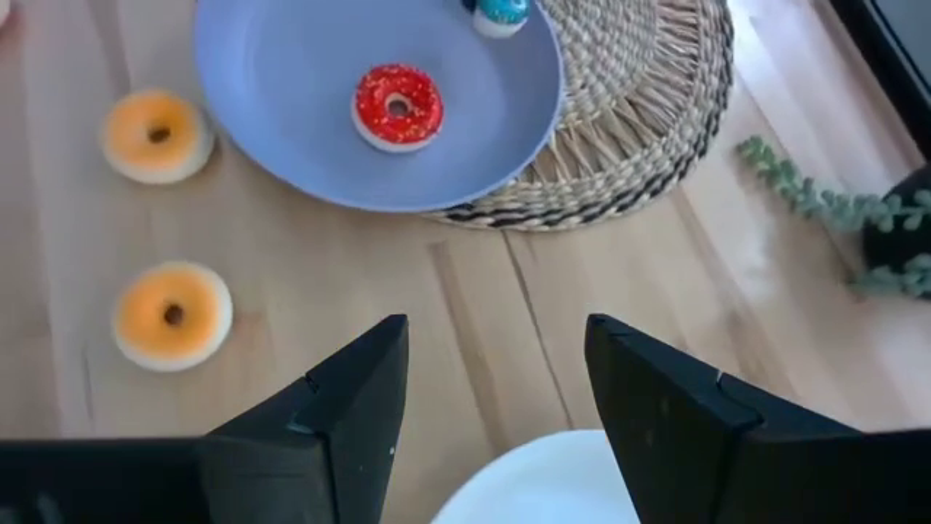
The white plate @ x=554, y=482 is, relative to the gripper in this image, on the right.
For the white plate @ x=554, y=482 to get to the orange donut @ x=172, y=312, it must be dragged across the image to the left.
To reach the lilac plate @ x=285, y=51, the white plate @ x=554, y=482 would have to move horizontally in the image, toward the left.
